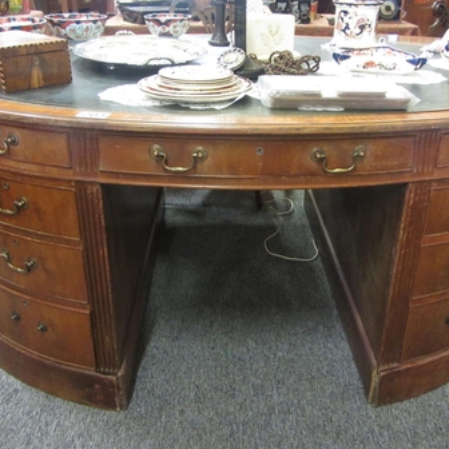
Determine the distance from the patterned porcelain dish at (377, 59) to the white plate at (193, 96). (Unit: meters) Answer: ~0.683 meters
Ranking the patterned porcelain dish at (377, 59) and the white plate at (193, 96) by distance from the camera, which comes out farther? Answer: My answer is the patterned porcelain dish.
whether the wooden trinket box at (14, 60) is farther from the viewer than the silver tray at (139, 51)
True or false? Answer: false
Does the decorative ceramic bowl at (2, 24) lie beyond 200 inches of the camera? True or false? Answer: false
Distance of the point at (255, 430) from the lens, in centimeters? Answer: Somewhere near 208.4 centimeters.
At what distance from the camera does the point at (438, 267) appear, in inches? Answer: About 80.1 inches.
